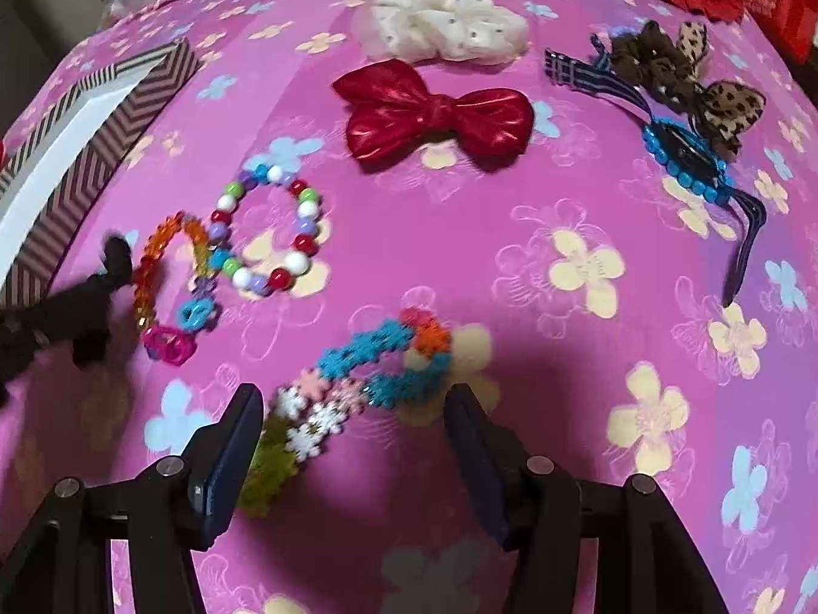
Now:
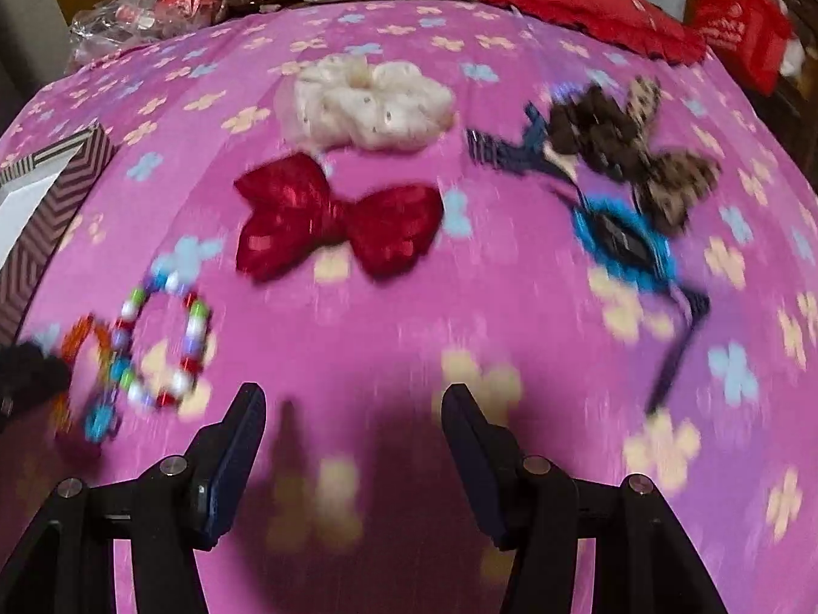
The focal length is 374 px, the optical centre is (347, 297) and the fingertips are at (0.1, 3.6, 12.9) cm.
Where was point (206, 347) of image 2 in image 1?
[320, 229]
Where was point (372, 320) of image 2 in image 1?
[485, 200]
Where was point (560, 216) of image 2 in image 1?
[631, 131]
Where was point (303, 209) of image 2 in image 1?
[407, 105]
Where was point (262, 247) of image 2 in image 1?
[372, 136]
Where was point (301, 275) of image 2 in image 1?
[409, 163]
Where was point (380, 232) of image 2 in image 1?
[485, 125]
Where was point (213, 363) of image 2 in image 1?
[328, 244]
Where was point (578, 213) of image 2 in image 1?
[648, 129]
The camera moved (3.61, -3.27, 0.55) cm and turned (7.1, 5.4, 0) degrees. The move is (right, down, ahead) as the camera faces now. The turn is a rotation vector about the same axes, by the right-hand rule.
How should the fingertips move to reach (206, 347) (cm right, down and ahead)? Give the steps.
Match in image 1: (320, 229)
Lens distortion: too large to triangulate
Depth ≈ 16.4 cm
Right of the camera ≈ -6.6 cm
Down from the camera ≈ 2.3 cm
From the fingertips = (right, down, depth) − fingertips = (-6.6, 2.3, 16.4) − (0.1, 3.6, 12.9) = (-6.7, -1.3, 3.5) cm
Between the fingers? no
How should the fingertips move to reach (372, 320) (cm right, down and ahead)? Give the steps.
Match in image 1: (485, 200)
Lens distortion: too large to triangulate
Depth ≈ 16.1 cm
Right of the camera = (x − centre x) × depth ÷ focal length = (372 − 347) × 16.1 ÷ 374 = 1.1 cm
Down from the camera = (y − centre y) × depth ÷ focal length = (320 − 297) × 16.1 ÷ 374 = 1.0 cm
From the fingertips = (right, down, depth) − fingertips = (1.1, 1.0, 16.1) − (0.1, 3.6, 12.9) = (1.0, -2.6, 3.2) cm
Between the fingers? no
